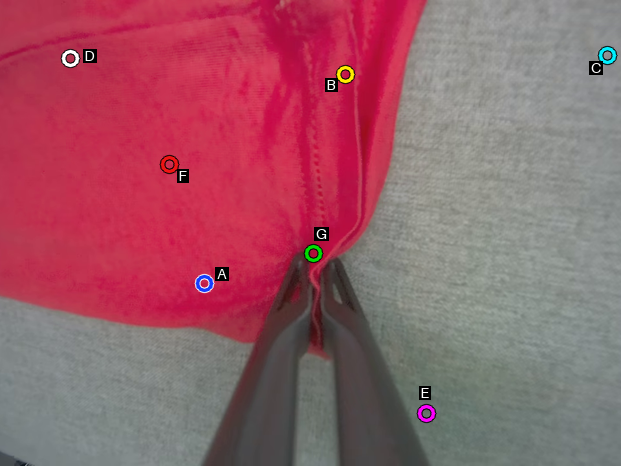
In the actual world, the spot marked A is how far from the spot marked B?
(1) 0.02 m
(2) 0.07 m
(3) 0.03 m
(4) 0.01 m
2
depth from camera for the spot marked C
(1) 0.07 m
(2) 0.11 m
1
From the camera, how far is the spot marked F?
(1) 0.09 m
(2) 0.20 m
1
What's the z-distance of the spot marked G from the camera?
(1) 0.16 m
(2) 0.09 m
2
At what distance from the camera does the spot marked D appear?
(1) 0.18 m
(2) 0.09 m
2
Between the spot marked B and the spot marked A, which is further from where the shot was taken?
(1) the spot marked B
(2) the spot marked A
2
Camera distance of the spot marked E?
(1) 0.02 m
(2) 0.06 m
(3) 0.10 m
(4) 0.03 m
3
